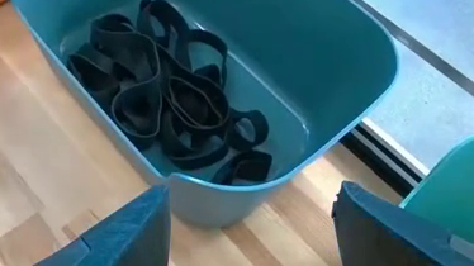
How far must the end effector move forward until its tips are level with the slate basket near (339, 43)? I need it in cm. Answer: It's 23.1 centimeters.
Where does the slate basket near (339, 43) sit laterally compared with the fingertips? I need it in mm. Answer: About 83 millimeters to the right.
